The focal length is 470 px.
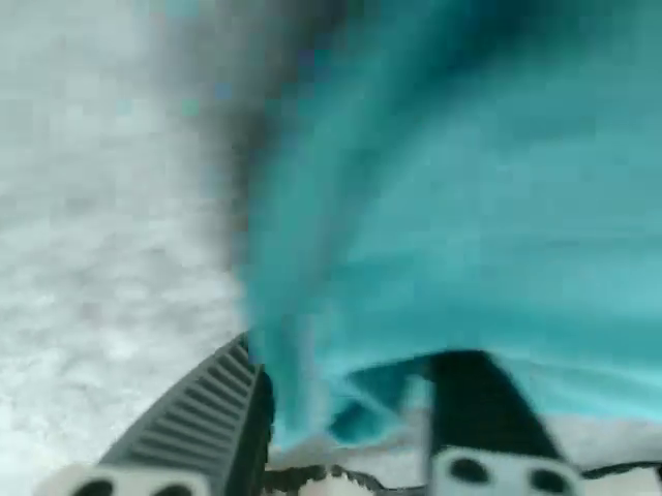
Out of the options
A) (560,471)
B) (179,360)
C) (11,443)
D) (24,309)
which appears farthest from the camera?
(11,443)

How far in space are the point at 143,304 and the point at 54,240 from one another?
0.022m

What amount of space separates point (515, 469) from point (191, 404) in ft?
0.191

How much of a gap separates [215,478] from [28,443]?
0.134 metres

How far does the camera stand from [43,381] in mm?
123

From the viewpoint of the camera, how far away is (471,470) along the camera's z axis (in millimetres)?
76

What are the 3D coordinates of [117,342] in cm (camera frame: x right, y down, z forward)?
(-4.9, 2.2, 10.8)

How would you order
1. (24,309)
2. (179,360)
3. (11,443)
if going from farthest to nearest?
(11,443), (179,360), (24,309)

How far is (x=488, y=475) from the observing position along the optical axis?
0.241ft

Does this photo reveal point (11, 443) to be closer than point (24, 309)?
No

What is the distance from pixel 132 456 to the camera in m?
0.079

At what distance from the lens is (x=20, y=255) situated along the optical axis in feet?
0.273

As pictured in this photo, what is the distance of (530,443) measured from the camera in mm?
81

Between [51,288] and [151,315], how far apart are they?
20 mm

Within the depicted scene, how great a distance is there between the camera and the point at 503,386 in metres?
0.096

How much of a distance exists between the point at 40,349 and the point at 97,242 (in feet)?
0.144

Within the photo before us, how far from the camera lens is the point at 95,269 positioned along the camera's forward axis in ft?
0.287

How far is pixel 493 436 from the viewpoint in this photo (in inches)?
3.24

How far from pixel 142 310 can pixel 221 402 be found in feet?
0.085

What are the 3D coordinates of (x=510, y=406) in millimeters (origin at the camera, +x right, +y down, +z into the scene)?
(35, 30, 90)

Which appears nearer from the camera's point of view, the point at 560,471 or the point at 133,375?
the point at 560,471

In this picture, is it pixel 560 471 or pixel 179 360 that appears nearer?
pixel 560 471

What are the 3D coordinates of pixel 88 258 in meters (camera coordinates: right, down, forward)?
(-0.044, 0.002, 0.085)
